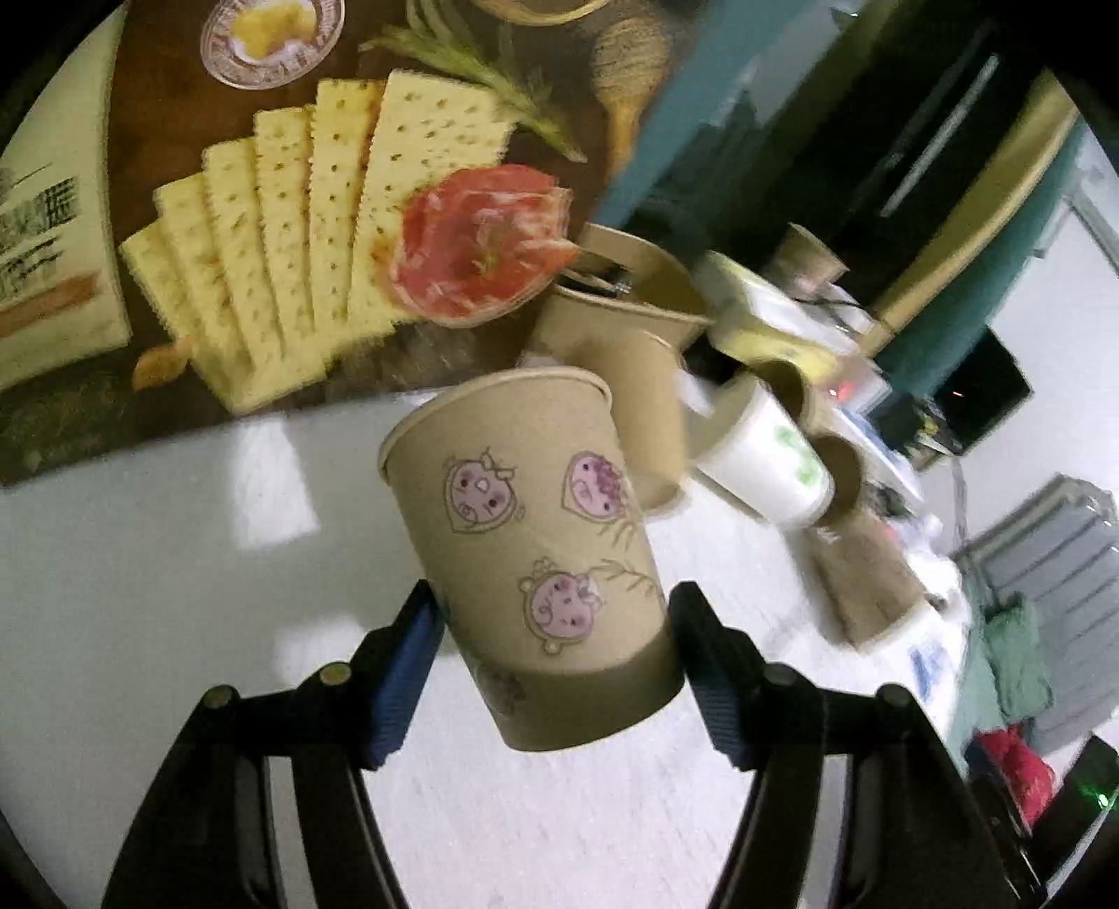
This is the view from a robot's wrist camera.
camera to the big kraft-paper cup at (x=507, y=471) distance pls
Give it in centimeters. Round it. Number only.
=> 9
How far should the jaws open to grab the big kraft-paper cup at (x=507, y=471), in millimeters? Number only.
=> 51
